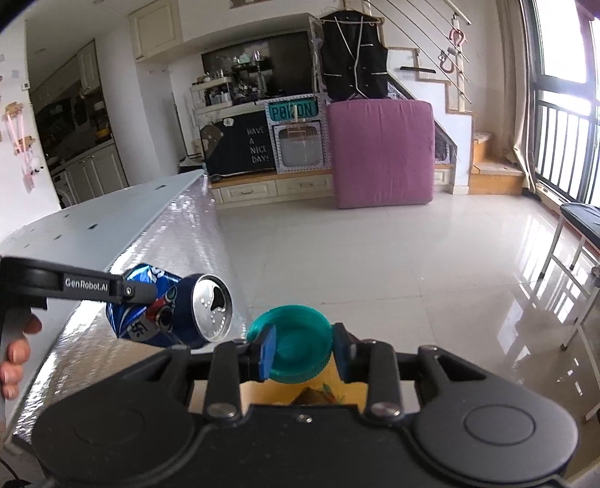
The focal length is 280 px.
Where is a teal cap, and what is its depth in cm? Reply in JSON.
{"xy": [303, 350], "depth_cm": 13.0}
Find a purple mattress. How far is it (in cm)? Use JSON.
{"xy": [382, 141], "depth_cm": 171.5}
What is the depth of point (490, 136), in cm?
208.9
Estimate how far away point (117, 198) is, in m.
0.612
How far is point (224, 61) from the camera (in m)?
1.933
